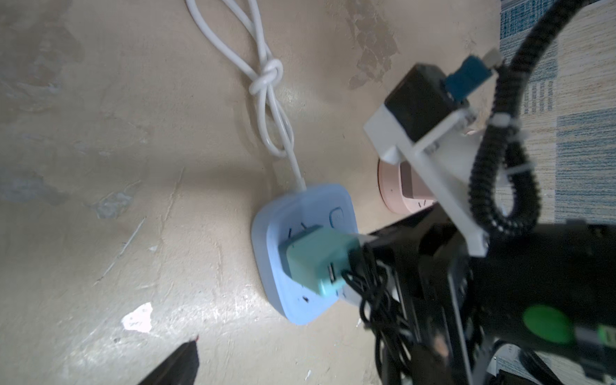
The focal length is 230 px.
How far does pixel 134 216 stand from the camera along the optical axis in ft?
0.472

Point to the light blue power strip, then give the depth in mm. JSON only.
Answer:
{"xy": [273, 241], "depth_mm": 178}

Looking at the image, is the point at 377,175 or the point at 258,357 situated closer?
the point at 258,357

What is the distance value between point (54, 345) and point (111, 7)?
179mm

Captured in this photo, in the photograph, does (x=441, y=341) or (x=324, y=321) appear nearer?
(x=441, y=341)

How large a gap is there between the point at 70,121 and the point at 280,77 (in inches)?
5.36

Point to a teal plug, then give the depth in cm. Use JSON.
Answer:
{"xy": [314, 262], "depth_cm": 15.6}

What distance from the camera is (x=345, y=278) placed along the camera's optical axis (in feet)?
0.508

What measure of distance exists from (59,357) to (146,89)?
0.152 m

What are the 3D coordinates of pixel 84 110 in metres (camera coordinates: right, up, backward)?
(-0.122, 0.042, -0.127)

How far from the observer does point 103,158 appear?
13.3 centimetres

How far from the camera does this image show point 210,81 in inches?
6.41

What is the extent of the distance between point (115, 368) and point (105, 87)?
0.160 meters

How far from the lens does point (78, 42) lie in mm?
123

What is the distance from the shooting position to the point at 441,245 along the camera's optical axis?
12.4 cm

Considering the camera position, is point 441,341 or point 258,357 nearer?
point 441,341

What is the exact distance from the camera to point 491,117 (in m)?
0.095

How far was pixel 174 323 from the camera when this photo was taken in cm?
16.3

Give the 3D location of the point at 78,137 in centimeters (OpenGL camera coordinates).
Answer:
(-12.5, 2.8, -12.6)

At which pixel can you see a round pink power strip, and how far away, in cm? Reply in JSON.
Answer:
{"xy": [392, 191], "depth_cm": 29.6}
